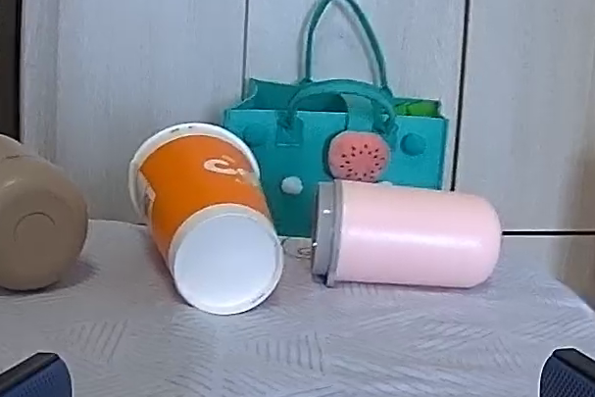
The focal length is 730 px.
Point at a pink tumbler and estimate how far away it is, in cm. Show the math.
Pixel: (408, 236)
Edge pixels: (315, 230), (499, 245)
Size in the image = sqrt((499 - 315)^2 + (245 - 230)^2) = 185 px
Physical size ≈ 11.3 cm
Distance = focal length * physical size / size in the image = 730 * 11.3 / 185 = 44.6 cm
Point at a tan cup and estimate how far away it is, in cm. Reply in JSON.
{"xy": [13, 224], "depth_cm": 37.1}
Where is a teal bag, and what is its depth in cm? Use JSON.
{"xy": [339, 138], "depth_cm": 92.9}
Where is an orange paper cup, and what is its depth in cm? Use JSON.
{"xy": [209, 231], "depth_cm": 37.5}
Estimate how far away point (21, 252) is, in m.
0.38
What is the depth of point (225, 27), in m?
1.09
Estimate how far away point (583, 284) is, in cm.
126.6
